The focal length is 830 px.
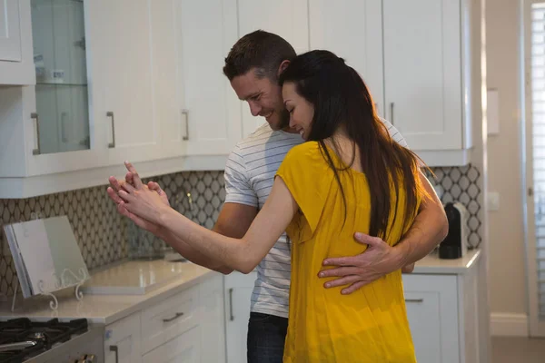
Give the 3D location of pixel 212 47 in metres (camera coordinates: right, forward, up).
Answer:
(-0.30, 4.15, 0.67)

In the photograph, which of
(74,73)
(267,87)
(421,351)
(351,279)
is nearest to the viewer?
(351,279)

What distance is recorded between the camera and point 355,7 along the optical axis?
3.97 m

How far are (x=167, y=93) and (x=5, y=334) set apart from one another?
5.28ft

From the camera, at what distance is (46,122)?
9.80 feet

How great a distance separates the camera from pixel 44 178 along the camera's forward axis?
2955mm

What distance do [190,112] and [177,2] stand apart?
0.55 m

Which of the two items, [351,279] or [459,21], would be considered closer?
[351,279]

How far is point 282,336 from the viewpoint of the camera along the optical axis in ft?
7.92

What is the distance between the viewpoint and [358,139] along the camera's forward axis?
1.89m

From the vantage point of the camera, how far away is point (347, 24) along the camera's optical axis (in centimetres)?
398

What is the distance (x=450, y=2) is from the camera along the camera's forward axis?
388 cm

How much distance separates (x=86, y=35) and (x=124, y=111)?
1.35ft

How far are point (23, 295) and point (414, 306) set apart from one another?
1.72m

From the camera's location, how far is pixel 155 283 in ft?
11.3

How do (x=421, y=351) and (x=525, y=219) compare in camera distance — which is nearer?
(x=421, y=351)

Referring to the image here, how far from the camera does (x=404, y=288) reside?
380cm

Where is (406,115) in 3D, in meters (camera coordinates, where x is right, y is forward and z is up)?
(0.64, 3.96, 0.31)

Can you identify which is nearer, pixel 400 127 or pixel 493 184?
pixel 400 127

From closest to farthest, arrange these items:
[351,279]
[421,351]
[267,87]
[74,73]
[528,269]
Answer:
1. [351,279]
2. [267,87]
3. [74,73]
4. [421,351]
5. [528,269]

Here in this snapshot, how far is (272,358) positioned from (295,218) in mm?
670

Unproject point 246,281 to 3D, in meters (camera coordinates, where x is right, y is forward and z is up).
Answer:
(-0.13, 4.02, -0.48)

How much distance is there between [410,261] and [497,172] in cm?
427
